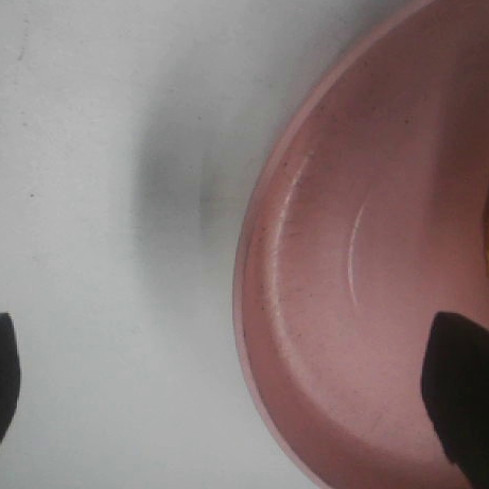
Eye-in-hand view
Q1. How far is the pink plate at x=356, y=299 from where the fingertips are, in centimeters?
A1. That's about 9.0 cm.

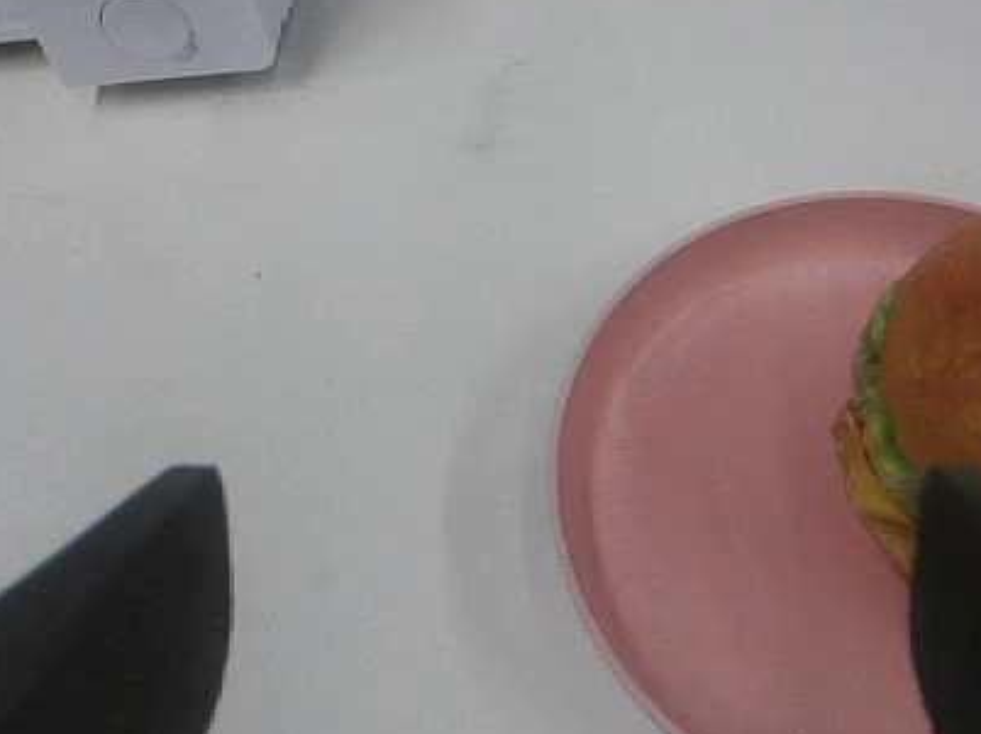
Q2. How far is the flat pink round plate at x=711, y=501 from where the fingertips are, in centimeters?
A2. That's about 27.1 cm.

